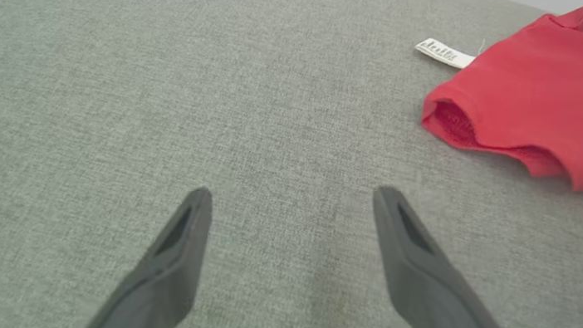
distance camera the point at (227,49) Looks like 0.22 m.
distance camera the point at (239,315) Looks like 0.13 m.
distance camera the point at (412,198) Looks like 0.17 m.
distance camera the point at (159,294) Looks like 0.08 m.
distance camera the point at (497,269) Looks like 0.16 m.
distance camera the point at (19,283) Looks like 0.13 m.
